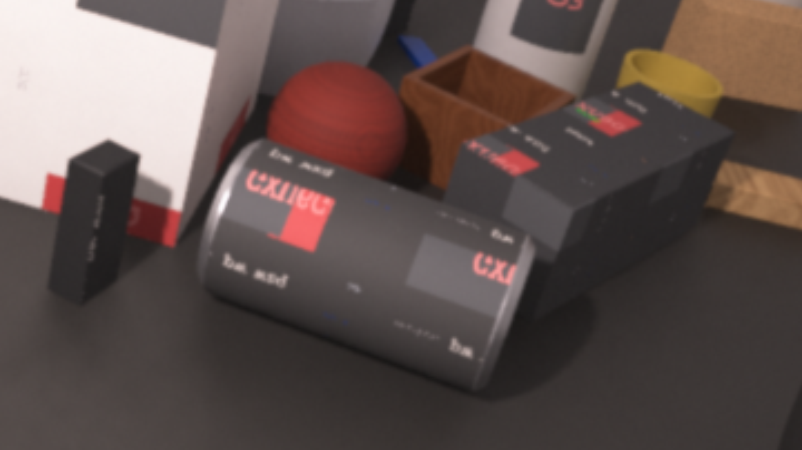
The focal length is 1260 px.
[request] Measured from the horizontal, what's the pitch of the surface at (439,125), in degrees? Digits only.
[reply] 90
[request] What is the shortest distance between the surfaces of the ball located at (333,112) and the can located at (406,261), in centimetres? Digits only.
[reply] 3.6
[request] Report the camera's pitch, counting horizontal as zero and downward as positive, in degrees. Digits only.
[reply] 29
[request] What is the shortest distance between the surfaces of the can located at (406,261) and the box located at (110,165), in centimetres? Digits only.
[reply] 3.1
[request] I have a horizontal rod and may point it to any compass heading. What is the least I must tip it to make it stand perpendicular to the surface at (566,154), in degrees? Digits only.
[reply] 90
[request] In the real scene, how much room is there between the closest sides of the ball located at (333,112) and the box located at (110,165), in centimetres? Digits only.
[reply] 10.3
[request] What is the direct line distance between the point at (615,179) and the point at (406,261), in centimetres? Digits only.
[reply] 14.0
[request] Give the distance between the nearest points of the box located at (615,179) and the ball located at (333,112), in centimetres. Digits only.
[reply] 3.1
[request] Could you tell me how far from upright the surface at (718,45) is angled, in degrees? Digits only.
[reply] 0
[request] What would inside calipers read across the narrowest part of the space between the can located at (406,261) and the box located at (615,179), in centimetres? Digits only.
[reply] 2.4
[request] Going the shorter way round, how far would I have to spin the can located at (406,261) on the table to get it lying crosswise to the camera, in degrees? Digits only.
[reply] 15
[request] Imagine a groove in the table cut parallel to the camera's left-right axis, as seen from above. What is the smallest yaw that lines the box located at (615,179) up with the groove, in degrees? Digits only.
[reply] 51
